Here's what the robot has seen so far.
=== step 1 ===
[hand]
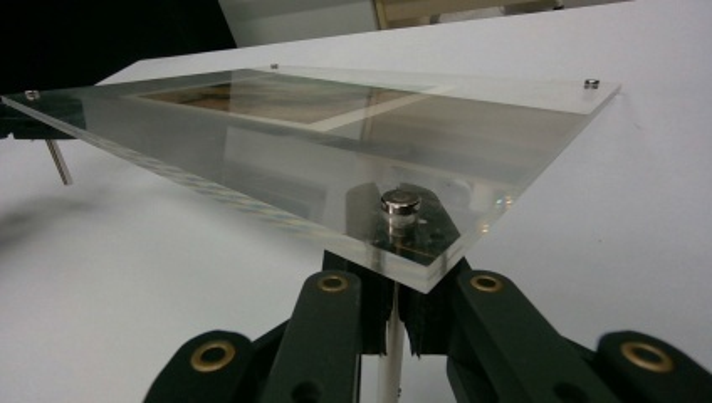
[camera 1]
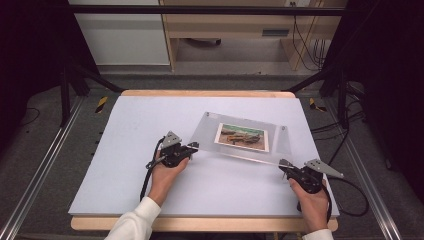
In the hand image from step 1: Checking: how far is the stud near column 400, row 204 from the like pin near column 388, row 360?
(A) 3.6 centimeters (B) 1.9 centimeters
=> (A) 3.6 centimeters
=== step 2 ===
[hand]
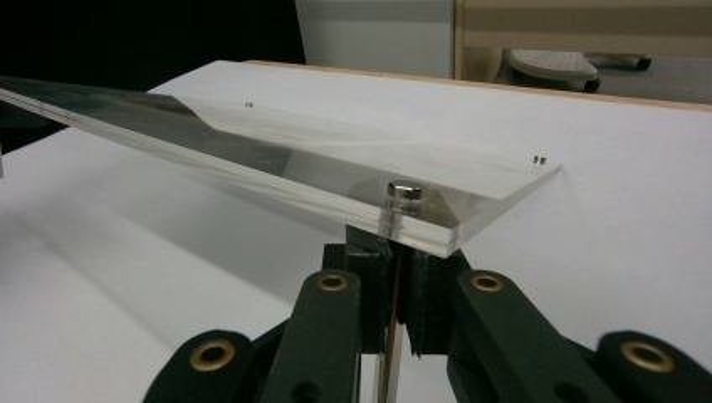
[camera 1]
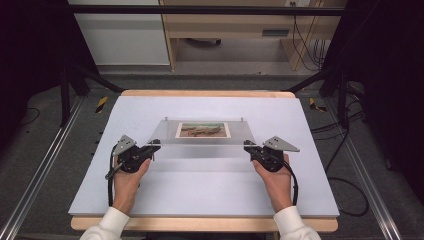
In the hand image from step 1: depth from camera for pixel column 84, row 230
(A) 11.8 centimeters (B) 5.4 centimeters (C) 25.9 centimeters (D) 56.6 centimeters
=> (C) 25.9 centimeters
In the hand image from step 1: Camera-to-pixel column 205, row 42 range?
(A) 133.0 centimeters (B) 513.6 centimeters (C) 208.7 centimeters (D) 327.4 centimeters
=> (A) 133.0 centimeters
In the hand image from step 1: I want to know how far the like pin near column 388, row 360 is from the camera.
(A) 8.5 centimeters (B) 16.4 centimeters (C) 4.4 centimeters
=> (A) 8.5 centimeters
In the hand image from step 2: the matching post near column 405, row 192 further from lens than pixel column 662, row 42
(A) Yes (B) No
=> (B) No
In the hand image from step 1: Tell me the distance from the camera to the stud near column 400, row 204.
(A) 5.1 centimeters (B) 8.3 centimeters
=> (B) 8.3 centimeters
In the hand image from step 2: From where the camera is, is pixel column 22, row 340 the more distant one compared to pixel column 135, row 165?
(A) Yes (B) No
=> (B) No
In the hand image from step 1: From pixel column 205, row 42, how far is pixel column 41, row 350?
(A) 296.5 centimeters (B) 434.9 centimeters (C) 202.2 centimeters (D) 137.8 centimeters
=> (D) 137.8 centimeters
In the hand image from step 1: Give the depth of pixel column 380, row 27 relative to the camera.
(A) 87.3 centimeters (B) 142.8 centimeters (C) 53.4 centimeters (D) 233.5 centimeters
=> (B) 142.8 centimeters
